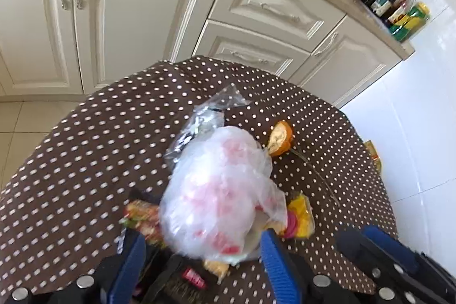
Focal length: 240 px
Euclidean the brown dotted cloth located at (77, 186)–the orange flower located at (280, 139) (centimetres) ... 20.8
the orange flower len (centimetres) ... 4.0
greater camera distance (the brown dotted cloth, the orange flower) ... orange flower
